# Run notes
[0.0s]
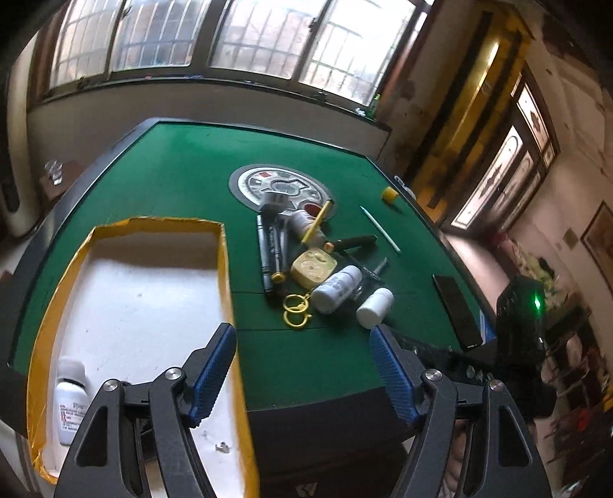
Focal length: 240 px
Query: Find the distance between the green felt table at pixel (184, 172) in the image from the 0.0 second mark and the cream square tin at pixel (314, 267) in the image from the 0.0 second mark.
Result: approx. 0.327 m
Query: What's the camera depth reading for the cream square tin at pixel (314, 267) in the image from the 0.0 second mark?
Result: approx. 0.306 m
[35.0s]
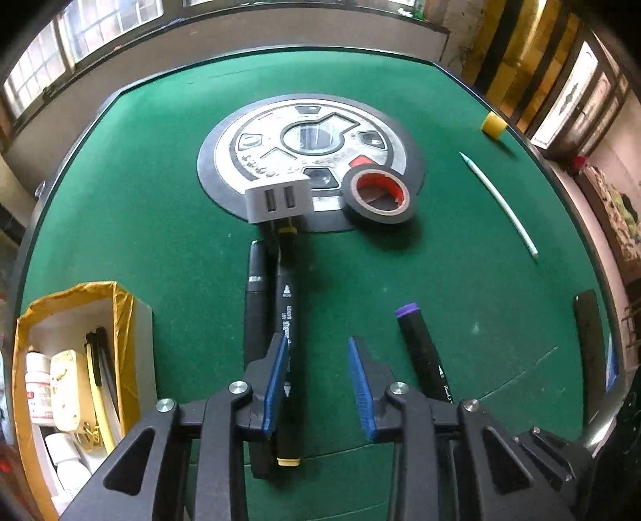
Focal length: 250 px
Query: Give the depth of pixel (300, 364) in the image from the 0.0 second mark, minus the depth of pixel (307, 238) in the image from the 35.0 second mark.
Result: 0.052 m
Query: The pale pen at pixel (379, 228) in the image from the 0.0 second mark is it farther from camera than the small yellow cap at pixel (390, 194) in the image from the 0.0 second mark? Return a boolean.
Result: false
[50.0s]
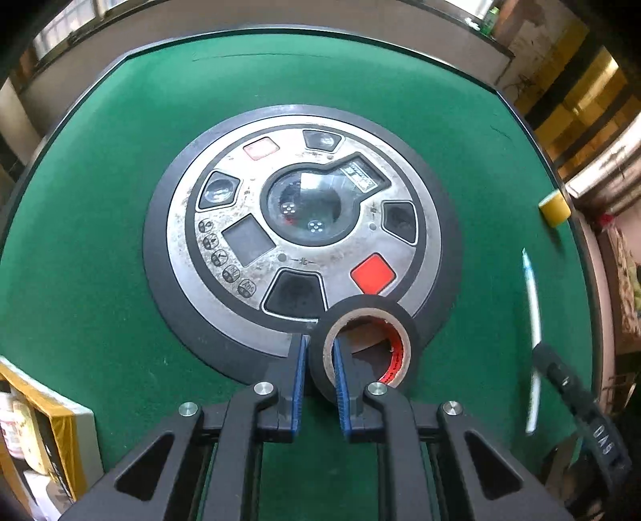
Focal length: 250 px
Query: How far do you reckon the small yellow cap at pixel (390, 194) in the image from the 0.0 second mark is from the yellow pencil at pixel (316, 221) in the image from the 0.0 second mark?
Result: approx. 0.345 m
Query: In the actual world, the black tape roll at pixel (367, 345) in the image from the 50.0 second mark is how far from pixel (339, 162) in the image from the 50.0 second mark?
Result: approx. 0.133 m
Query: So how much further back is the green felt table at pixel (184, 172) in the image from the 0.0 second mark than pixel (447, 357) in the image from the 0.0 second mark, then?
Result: approx. 0.277 m
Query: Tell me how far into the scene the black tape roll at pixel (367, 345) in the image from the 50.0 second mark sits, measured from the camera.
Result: approx. 0.127 m
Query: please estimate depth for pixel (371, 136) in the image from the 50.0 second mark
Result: approx. 0.191 m
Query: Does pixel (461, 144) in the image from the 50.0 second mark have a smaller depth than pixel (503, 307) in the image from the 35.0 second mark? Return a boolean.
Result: false
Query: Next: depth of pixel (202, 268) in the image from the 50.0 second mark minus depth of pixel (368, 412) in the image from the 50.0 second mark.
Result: approx. 0.066 m
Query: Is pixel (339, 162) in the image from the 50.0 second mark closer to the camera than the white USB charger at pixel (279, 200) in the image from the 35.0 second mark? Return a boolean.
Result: false
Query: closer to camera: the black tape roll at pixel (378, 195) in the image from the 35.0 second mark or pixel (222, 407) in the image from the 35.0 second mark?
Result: pixel (222, 407) in the image from the 35.0 second mark
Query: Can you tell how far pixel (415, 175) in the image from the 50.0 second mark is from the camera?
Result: approx. 0.183 m
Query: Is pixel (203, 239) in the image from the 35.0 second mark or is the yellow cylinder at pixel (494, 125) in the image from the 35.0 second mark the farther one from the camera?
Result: the yellow cylinder at pixel (494, 125) in the image from the 35.0 second mark
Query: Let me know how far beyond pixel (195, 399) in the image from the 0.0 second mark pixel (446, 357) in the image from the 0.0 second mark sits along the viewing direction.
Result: approx. 0.063 m
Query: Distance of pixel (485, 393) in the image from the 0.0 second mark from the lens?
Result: approx. 0.058 m
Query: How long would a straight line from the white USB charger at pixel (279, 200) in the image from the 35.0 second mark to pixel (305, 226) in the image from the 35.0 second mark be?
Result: approx. 0.047 m
